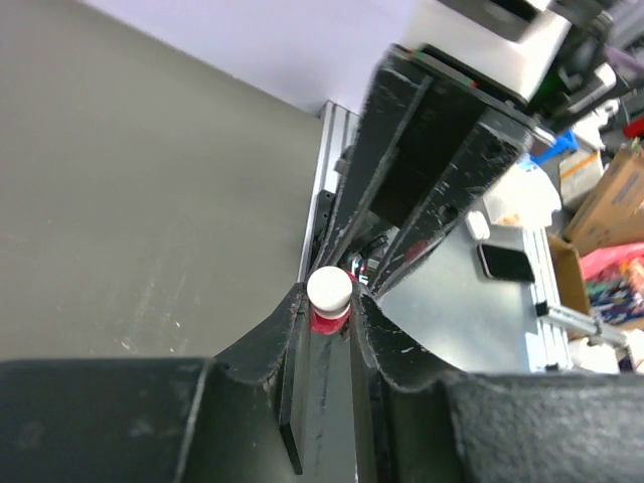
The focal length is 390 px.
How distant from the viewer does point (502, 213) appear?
31.49 inches

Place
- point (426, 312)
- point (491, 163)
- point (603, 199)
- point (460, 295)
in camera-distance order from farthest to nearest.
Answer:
point (603, 199)
point (460, 295)
point (426, 312)
point (491, 163)

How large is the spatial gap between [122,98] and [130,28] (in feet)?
0.474

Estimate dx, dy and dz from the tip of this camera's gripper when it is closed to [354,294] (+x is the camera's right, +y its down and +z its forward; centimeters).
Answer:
(0.8, -0.2, -2.0)

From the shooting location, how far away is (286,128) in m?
0.676

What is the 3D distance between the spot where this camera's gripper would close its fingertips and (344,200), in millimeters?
50

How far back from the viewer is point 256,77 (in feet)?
2.248

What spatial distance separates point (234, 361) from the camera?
7.7 cm

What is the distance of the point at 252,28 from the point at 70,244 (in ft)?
1.397

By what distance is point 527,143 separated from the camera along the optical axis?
14.6 centimetres

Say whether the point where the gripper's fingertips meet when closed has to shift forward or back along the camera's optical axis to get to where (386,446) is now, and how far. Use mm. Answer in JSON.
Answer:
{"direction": "back", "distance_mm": 89}

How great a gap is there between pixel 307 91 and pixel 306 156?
0.148 meters

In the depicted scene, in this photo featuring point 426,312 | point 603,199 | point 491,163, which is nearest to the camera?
point 491,163

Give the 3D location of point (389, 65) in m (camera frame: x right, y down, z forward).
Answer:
(0.025, -0.069, 0.154)

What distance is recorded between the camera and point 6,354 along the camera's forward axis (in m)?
0.369

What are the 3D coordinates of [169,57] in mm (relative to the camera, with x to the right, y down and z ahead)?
(-250, -292, 618)

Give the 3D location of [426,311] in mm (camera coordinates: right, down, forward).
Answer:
(161, 113, 641)

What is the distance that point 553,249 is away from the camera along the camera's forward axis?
1.537 m

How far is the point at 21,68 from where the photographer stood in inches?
19.44

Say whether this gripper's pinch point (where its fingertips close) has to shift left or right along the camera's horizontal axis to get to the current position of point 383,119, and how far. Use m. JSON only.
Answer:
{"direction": "right", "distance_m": 0.023}

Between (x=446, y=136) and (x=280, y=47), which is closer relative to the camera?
(x=446, y=136)

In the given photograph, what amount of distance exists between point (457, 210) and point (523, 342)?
66.4cm

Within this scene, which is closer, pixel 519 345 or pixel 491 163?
pixel 491 163

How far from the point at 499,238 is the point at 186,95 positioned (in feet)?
2.143

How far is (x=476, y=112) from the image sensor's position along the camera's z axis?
0.156 meters

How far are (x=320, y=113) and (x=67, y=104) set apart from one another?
0.426 meters
